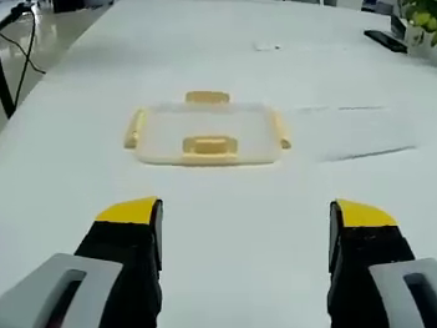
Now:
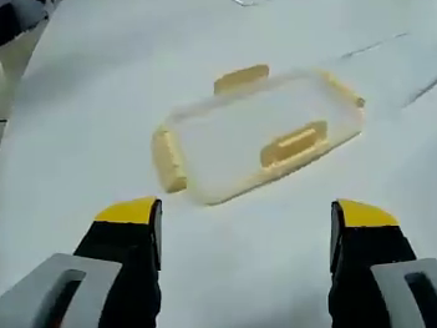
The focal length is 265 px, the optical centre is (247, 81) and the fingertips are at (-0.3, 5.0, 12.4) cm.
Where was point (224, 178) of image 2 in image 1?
[158, 151]
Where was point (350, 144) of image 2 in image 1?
[258, 167]
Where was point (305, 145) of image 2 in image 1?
[217, 150]
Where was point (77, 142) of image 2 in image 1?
[88, 102]
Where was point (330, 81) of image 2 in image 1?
[274, 121]
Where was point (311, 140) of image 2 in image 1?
[222, 148]
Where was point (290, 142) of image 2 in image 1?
[204, 142]
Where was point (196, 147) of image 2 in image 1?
[156, 128]
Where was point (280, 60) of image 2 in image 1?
[254, 96]
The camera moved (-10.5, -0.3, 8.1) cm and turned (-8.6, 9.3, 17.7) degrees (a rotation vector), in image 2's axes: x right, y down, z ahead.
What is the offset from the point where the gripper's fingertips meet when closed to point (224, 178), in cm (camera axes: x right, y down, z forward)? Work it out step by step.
Match in image 1: (158, 151)
Lens distortion: small
Without the rotation = (158, 151) rotated by (8.6, -9.3, -17.7) degrees = (133, 144)
Parallax in x = 133 − 224 = -91 px
Pixels from centre = 133 − 247 = -114 px
Depth = (focal length × move right − pixels from centre × move ahead) / parallax = (265 × (-10.5) − (-114) × 8.1) / (-91) = (-2782.5 − (-923.4)) / (-91) = -1859.1 / (-91) = 20.4 cm
Right of the camera ≈ -1.8 cm
Down from the camera ≈ 7.9 cm
From the fingertips = (right, down, depth) − fingertips = (-1.8, 7.9, 20.4) − (-0.3, 5.0, 12.4) = (-1.5, 2.9, 8.0) cm
Is that point where the fingertips would close? no
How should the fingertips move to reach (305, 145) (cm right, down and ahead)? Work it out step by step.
Match in image 1: (217, 150)
Lens distortion: small
Without the rotation = (217, 150) rotated by (8.6, -9.3, -17.7) degrees = (191, 123)
Parallax in x = 191 − 305 = -114 px
Pixels from centre = 191 − 247 = -56 px
Depth = (focal length × move right − pixels from centre × move ahead) / parallax = (265 × (-10.5) − (-56) × 8.1) / (-114) = (-2782.5 − (-453.6)) / (-114) = -2328.9 / (-114) = 20.4 cm
Right of the camera ≈ 4.7 cm
Down from the camera ≈ 5.1 cm
From the fingertips = (right, down, depth) − fingertips = (4.7, 5.1, 20.4) − (-0.3, 5.0, 12.4) = (5.0, 0.1, 8.0) cm
Is that point where the fingertips would close? no
